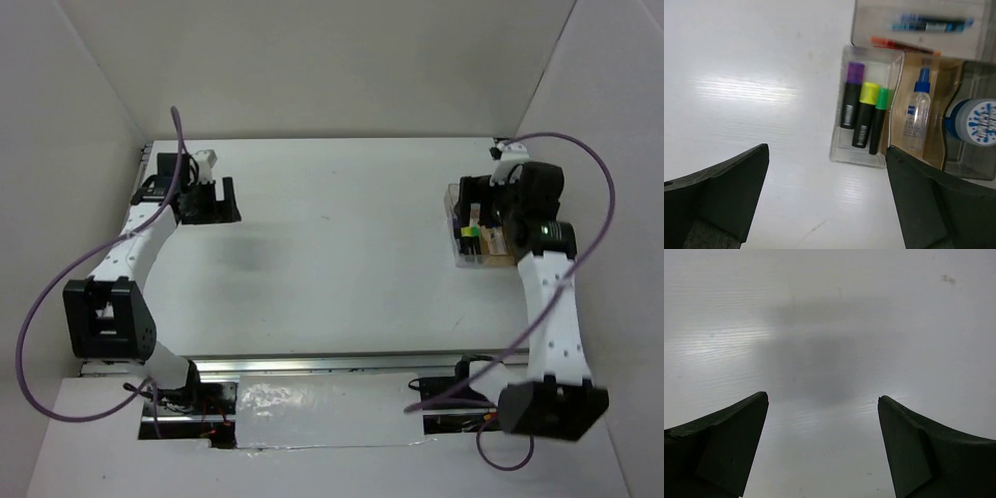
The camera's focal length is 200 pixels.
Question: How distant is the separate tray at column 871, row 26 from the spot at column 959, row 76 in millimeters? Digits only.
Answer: 150

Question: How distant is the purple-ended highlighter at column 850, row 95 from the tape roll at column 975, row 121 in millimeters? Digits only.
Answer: 173

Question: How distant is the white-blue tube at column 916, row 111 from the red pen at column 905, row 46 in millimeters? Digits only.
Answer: 106

